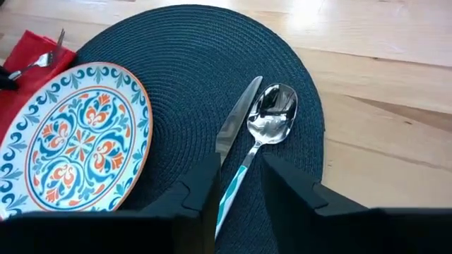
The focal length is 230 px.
- If a vertical line swept across the image from right to left, which would it hit last: the knife at pixel 227,135 or the fork at pixel 47,57?
- The fork
- If this image were a map with north pointing down, which of the fork at pixel 47,57 or the spoon at pixel 273,109 would lie further north?
- The spoon
- Reading the photo as a north-up map, which of the fork at pixel 47,57 or the spoon at pixel 273,109 would you reach first when walking in from its southern edge?
- The spoon
- Pulled directly away from the camera, would the spoon at pixel 273,109 lead the way ahead of the fork at pixel 47,57?
- No
- Suppose a detector swapped the horizontal pixel positions of the spoon at pixel 273,109 and the fork at pixel 47,57, with x growing rightward. Would the x-value it gives the spoon at pixel 273,109 be too small or too large?
- Too small
